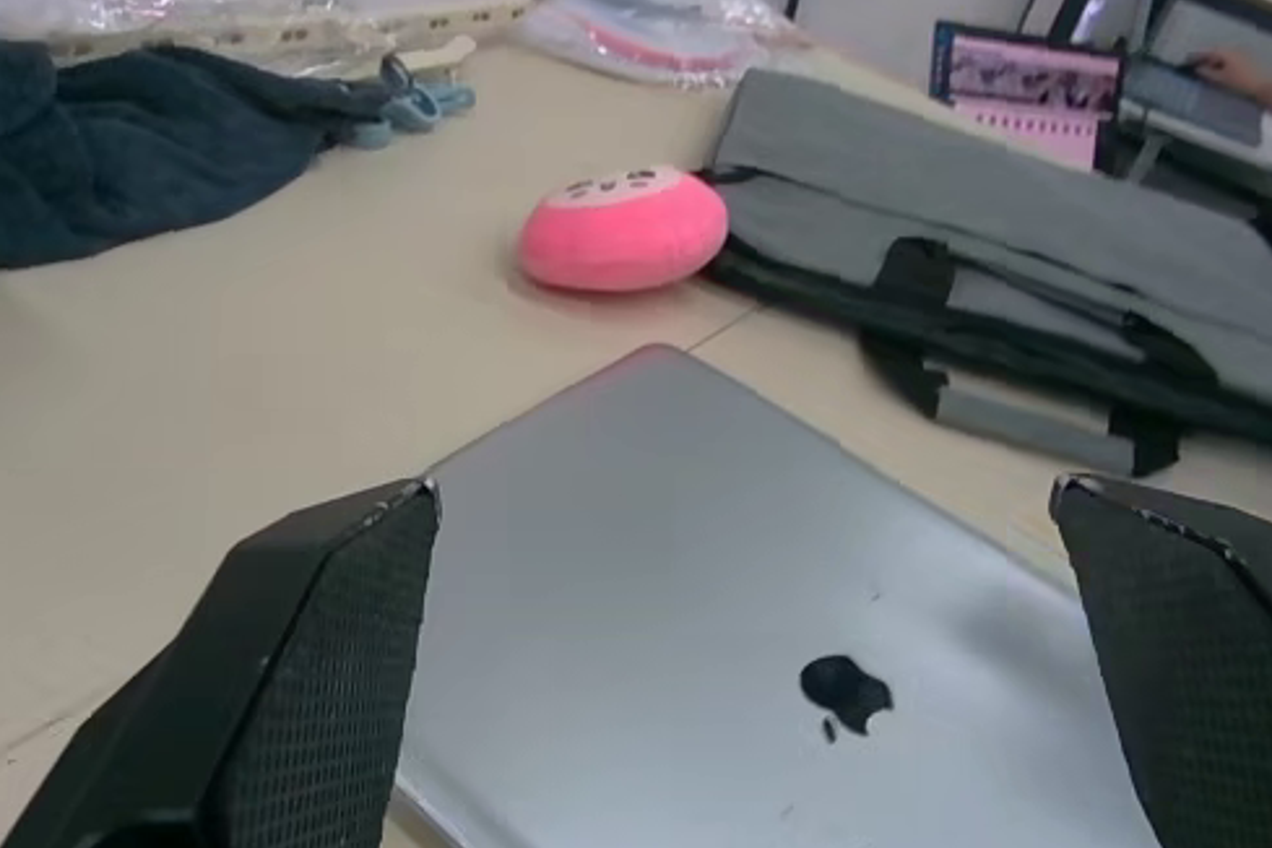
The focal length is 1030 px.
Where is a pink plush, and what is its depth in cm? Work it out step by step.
Position in the image: (636, 230)
Edges: (521, 241), (723, 221)
Size in the image = sqrt((723 - 521)^2 + (241 - 221)^2) = 203 px
Physical size: about 9.9 cm
Depth = focal length * physical size / size in the image = 1030 * 9.9 / 203 = 50.2 cm
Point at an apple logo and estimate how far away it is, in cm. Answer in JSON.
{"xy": [849, 693], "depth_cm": 32.6}
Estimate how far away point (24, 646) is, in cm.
28.5
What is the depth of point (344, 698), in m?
0.077
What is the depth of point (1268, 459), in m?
0.524
